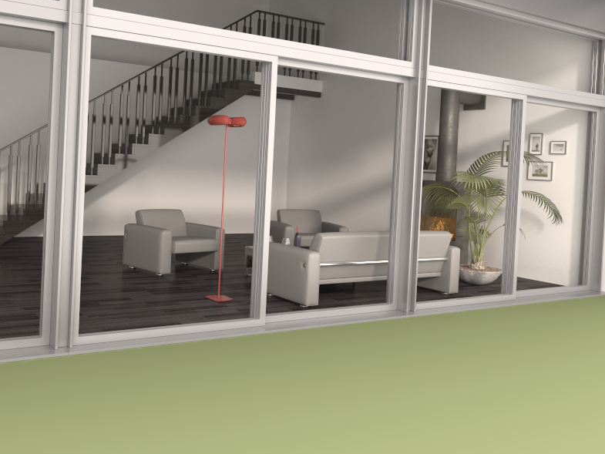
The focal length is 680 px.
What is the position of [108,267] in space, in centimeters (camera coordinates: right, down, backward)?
(-238, 49, -831)

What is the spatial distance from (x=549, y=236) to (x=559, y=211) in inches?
23.9

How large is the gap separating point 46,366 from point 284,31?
10.8m

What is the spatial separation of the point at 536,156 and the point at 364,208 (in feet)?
13.0

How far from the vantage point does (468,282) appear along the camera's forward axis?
337 inches

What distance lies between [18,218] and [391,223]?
245 inches

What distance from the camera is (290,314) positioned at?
232 inches

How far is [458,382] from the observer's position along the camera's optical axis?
4489mm

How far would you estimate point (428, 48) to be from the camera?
20.9 feet

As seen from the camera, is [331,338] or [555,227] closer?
[331,338]

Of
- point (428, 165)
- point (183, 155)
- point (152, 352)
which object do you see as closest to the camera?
point (152, 352)

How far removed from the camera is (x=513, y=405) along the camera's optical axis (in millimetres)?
4121

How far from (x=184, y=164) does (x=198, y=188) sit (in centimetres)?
53

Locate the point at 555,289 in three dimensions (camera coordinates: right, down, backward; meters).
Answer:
(2.90, 0.71, -8.07)

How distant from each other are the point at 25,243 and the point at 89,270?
2676 mm

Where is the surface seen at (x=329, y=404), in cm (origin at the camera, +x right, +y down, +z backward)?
(15, 99, -393)

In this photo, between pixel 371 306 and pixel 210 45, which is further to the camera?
pixel 371 306

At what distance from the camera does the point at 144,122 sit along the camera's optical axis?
10849 mm

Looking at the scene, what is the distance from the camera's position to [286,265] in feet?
22.0

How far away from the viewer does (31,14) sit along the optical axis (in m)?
4.30

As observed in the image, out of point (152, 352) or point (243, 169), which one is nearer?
point (152, 352)

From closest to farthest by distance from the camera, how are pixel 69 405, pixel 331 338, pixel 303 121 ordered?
pixel 69 405 → pixel 331 338 → pixel 303 121

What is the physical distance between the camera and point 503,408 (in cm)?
404
